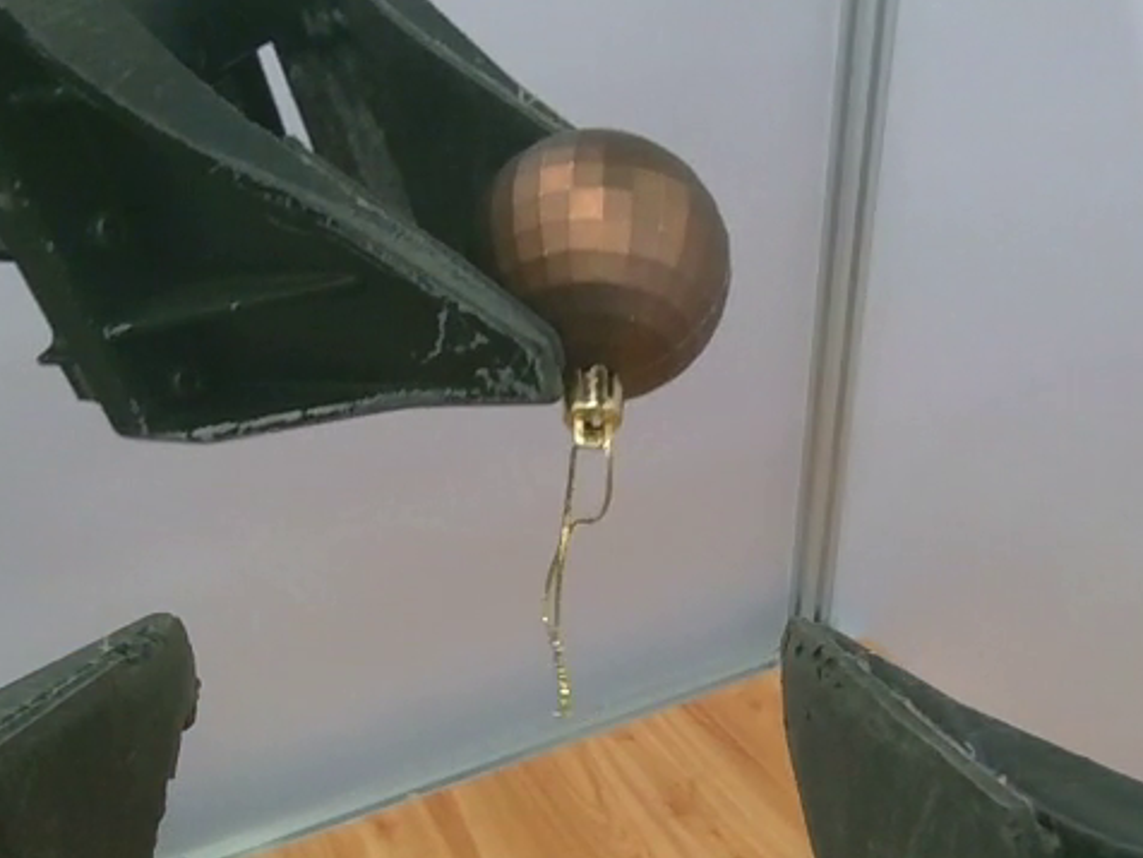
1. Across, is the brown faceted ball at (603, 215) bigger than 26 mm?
Yep
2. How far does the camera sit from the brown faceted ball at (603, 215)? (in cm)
16.4 cm
